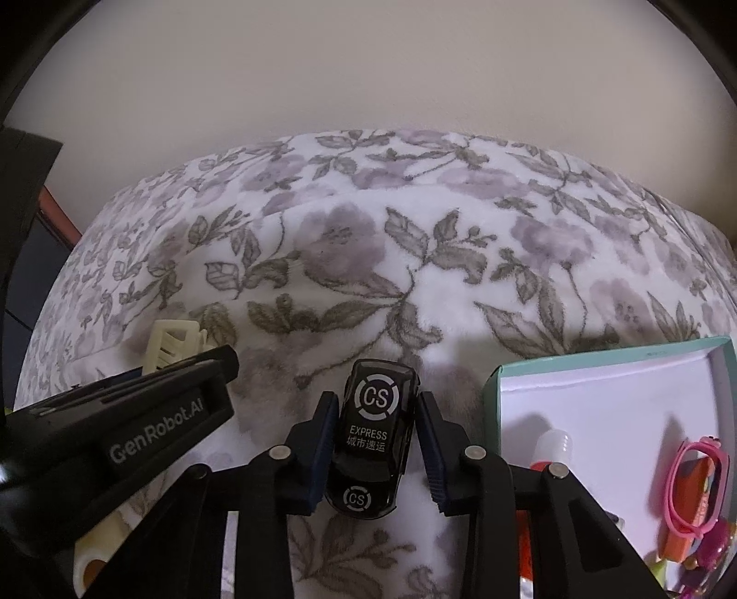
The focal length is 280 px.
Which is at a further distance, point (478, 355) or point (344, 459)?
point (478, 355)

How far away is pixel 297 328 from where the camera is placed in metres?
0.159

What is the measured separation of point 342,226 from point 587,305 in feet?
0.562

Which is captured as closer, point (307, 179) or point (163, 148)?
point (307, 179)

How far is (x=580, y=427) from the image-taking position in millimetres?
109

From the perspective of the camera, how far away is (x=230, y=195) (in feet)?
0.811

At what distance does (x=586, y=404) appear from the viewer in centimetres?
11.3

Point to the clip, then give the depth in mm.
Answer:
[173, 341], 125 mm

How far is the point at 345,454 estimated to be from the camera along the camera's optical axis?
9.8 centimetres

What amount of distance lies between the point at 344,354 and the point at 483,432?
0.081 metres

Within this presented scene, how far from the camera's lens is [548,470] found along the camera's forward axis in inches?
2.54

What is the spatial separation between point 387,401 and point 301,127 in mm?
346

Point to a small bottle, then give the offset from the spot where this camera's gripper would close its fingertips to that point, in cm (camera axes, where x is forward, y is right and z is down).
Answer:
[555,445], offset (-2.2, 8.6, 2.2)

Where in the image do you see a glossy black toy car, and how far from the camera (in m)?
(369, 443), 0.098 m

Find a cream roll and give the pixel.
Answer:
(92, 562)

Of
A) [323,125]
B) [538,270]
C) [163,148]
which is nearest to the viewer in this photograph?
[538,270]

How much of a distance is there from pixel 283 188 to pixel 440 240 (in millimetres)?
158

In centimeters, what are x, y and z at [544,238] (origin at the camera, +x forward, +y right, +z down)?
(16.5, 11.9, -5.9)

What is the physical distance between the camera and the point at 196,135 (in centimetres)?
30.6

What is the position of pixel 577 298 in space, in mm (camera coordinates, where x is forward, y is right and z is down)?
(142, 126, -16)

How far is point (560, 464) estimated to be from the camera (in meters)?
0.066

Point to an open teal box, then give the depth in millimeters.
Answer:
(495, 406), 100 millimeters
